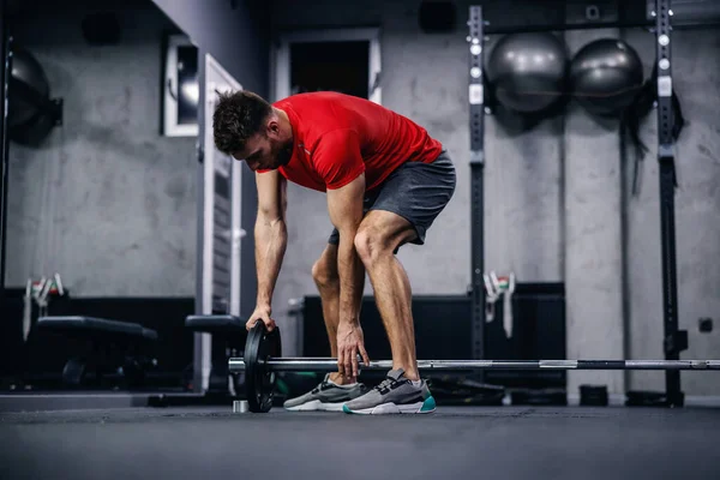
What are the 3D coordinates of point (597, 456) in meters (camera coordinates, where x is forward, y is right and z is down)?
(1.30, 0.34, 0.31)

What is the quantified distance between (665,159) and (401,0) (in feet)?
7.77

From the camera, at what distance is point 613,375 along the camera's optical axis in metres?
5.77

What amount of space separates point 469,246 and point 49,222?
2814mm

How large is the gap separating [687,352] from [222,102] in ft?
14.2

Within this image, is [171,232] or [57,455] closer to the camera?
[57,455]

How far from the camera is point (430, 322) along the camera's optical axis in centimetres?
546

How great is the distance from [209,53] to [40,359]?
2011mm

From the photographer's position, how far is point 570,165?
5.86 metres

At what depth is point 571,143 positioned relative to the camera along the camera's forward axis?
19.3 feet

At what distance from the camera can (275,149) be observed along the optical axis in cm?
245

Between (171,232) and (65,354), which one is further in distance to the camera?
(171,232)

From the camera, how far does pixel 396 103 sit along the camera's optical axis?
20.4 feet

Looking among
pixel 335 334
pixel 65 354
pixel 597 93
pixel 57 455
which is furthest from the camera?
pixel 597 93

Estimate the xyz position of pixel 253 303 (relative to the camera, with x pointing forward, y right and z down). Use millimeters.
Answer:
(6086, -710, 421)

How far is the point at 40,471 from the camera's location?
1113mm

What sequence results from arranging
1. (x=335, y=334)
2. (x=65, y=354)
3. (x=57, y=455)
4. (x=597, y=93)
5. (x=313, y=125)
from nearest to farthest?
(x=57, y=455)
(x=313, y=125)
(x=335, y=334)
(x=65, y=354)
(x=597, y=93)

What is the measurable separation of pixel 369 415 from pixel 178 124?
3.41 metres

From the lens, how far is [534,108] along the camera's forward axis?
18.4 feet

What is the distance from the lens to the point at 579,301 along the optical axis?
5789mm

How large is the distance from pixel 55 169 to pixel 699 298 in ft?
13.1

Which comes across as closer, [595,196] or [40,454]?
[40,454]

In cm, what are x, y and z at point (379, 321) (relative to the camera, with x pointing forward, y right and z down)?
(548, 12, 49)
